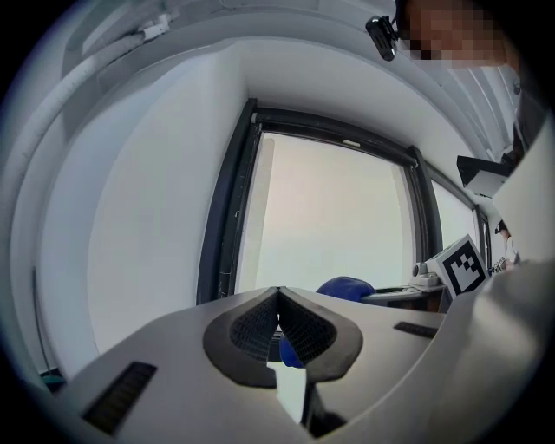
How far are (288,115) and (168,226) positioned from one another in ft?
1.989

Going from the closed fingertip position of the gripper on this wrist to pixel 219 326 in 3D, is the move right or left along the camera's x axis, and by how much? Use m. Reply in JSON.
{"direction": "left", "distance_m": 0.035}

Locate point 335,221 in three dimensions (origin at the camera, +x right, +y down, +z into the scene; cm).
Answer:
(21.1, -0.4, 46.2)

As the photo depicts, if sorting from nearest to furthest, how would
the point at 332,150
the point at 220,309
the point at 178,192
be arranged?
the point at 220,309, the point at 178,192, the point at 332,150

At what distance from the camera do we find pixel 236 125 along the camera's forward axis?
15.56 inches

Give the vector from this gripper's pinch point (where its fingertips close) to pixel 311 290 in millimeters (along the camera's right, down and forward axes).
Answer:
(103, 170, 289)

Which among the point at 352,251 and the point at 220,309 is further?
the point at 352,251

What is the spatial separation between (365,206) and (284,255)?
1.283ft

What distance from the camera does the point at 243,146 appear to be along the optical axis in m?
0.405

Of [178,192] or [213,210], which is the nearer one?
[178,192]

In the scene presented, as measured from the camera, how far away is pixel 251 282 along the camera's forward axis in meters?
0.390

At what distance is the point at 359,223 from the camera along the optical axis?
46.9cm

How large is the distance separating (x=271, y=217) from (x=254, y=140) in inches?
11.22

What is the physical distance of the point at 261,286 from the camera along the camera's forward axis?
39.0cm

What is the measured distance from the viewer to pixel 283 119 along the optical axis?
1.411ft

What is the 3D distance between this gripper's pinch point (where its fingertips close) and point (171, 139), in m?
0.253

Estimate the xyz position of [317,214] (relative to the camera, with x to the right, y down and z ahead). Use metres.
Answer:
(0.143, -0.029, 0.462)

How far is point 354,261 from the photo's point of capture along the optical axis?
0.433m

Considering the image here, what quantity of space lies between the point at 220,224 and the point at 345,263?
42.9 centimetres

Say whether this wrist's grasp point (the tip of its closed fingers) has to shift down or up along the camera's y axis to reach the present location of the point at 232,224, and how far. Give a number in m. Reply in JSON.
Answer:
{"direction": "up", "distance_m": 0.049}

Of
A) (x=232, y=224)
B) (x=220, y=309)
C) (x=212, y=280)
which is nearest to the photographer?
(x=220, y=309)

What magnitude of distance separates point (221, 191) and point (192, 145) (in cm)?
14.5

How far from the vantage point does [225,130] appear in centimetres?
33.1

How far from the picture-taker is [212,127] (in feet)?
0.847

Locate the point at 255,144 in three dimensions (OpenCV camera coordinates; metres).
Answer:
(-0.083, -0.284, 0.431)

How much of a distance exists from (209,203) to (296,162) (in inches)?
14.64

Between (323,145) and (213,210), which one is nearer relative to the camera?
(213,210)
